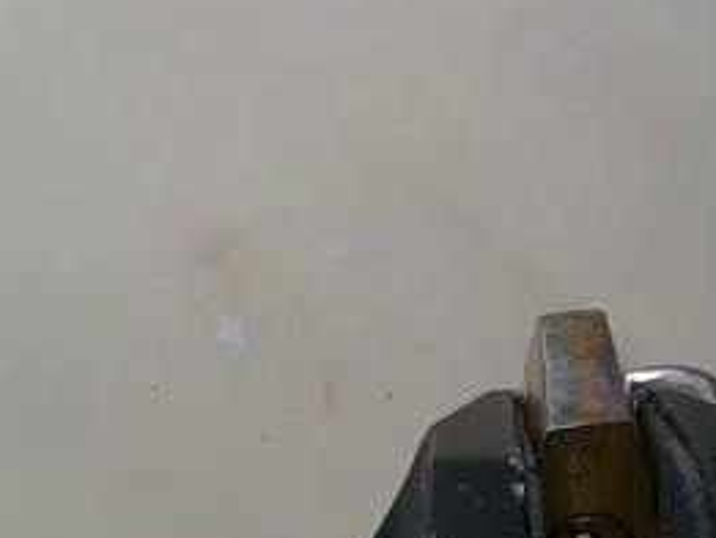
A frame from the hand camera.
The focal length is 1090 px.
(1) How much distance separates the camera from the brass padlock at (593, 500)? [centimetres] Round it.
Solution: 9 cm
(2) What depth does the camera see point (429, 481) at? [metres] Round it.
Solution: 0.08 m
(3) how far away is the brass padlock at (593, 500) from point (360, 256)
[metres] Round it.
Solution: 0.12 m
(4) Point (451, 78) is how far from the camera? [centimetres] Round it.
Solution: 27 cm
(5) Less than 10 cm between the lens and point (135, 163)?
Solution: no
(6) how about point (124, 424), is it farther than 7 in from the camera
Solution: no
